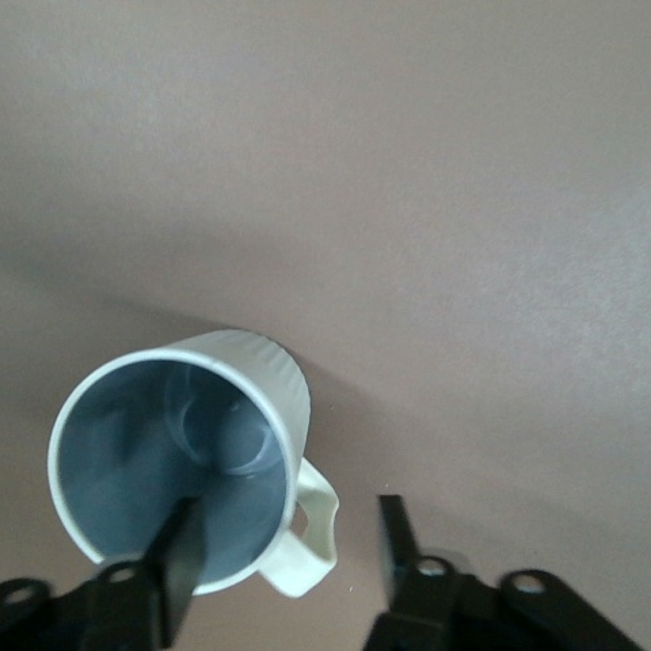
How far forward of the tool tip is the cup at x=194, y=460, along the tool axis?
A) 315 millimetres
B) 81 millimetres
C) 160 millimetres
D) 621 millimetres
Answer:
B
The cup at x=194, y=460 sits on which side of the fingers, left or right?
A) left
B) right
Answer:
A
